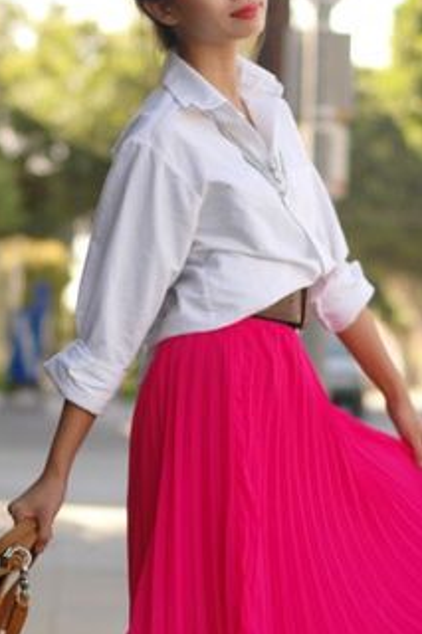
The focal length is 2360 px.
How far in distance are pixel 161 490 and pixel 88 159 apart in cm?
4068

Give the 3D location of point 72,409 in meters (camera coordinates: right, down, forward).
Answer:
(-0.23, 0.15, 3.91)

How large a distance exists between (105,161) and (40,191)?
6.13ft

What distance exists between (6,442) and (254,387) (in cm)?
1902

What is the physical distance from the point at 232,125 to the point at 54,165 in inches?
1617

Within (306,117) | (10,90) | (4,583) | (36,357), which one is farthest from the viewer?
(10,90)

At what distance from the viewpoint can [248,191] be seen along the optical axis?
13.0 ft

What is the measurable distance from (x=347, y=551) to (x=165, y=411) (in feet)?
1.30

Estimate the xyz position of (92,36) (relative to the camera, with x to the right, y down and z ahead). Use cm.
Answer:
(-273, -644, 5471)

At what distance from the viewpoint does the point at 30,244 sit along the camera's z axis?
57.0m

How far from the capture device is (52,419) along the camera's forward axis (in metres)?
28.2

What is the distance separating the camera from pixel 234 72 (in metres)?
4.12

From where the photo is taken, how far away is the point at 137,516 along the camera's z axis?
4.05m

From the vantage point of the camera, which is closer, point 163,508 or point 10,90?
point 163,508

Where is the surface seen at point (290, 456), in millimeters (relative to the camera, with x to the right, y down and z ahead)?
(135, 238, 4008)

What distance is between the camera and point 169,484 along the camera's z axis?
13.0 feet

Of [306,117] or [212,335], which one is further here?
[306,117]

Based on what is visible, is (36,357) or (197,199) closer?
(197,199)

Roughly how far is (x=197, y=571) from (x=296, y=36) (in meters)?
8.44

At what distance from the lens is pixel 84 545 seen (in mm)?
12946

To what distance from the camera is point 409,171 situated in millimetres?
67007

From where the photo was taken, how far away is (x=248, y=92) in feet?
13.6

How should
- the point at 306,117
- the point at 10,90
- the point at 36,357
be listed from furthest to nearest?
the point at 10,90 > the point at 36,357 > the point at 306,117
